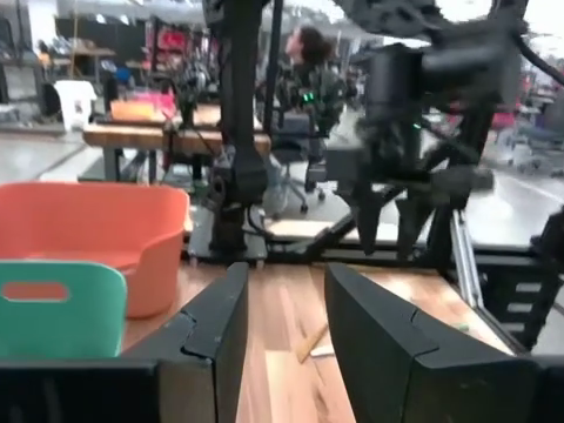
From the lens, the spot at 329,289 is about 10.0 cm away.
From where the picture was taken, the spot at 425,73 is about 35.1 cm away.
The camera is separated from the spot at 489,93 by 32.3 cm.
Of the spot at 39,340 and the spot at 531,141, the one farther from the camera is the spot at 531,141.
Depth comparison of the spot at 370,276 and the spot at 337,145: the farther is the spot at 370,276.
